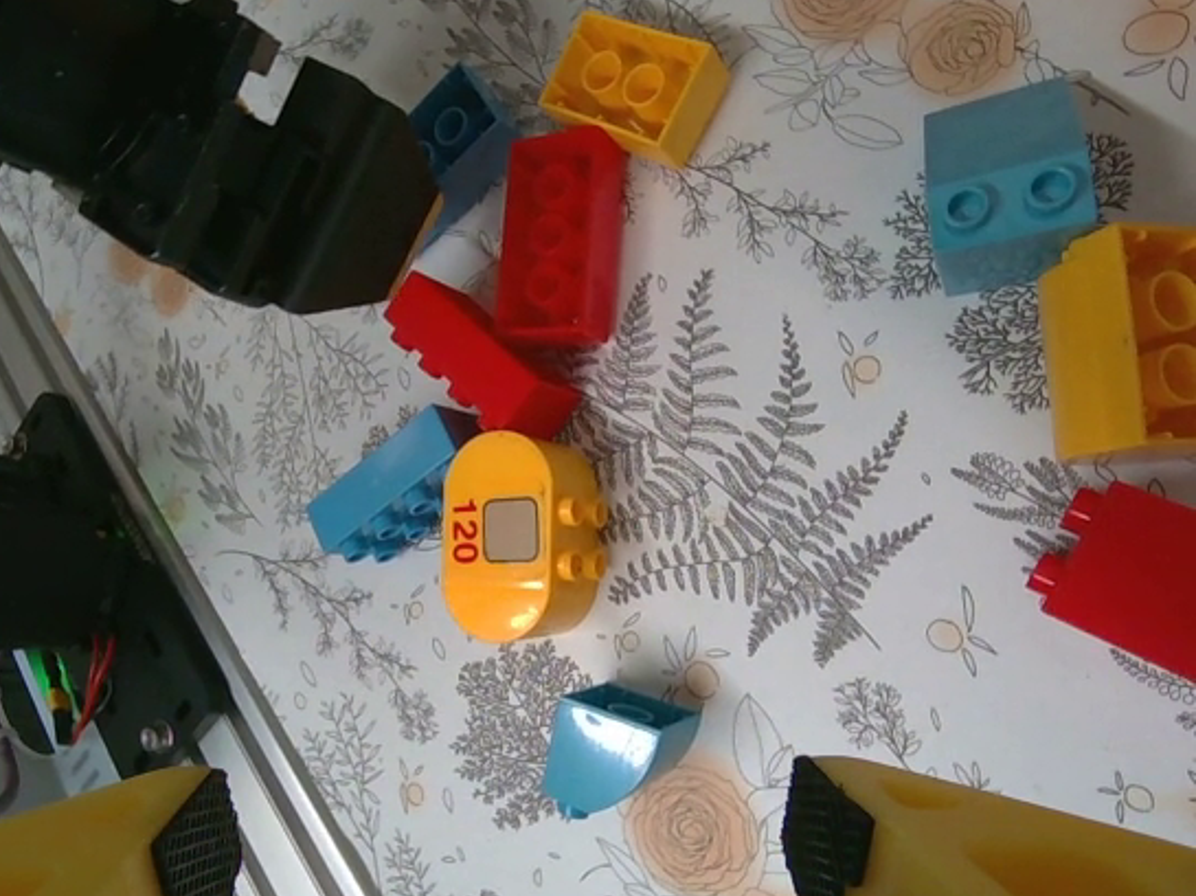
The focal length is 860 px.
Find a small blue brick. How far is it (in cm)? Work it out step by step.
Pixel: (378, 508)
Edge pixels: (328, 552), (475, 431)
Span in the image = sqrt((475 - 328)^2 + (552 - 431)^2) = 190 px
Real span ≈ 6.6 cm
Distance = focal length * real span / span in the image = 860 * 6.6 / 190 = 29.9 cm
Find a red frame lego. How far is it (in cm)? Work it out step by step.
Pixel: (565, 222)
Edge pixels: (552, 345), (572, 130)
Span in the image = sqrt((572 - 552)^2 + (345 - 130)^2) = 216 px
Real span ≈ 6.7 cm
Distance = focal length * real span / span in the image = 860 * 6.7 / 216 = 26.7 cm
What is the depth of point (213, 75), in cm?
19.5
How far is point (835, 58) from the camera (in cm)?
24.7
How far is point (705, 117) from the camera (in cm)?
26.1
